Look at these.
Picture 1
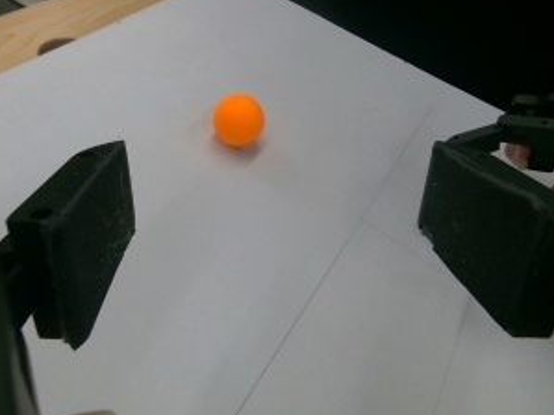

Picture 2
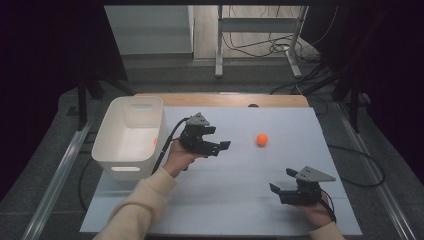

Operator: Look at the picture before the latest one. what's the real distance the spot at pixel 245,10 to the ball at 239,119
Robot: 231 mm
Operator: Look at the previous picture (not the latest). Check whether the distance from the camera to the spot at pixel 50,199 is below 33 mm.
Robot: nope
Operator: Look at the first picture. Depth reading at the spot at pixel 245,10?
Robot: 459 mm
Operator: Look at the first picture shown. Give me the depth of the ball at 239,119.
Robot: 295 mm
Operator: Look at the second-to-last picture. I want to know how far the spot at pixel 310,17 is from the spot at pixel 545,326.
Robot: 475 mm
